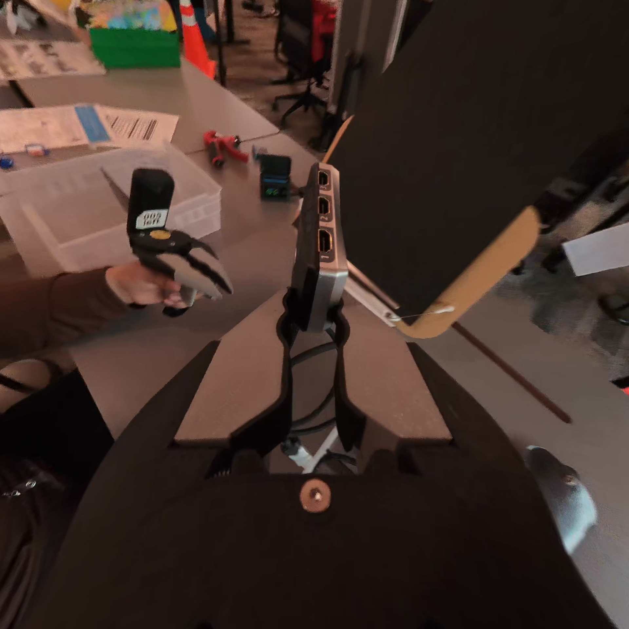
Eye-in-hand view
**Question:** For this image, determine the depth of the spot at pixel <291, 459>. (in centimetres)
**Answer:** 37.3

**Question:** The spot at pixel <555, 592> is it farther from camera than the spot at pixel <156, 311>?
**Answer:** No

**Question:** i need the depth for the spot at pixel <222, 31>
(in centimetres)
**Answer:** 364.7

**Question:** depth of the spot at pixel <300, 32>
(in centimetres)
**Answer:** 205.6

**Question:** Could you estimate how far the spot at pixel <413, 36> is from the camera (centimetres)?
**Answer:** 38.7

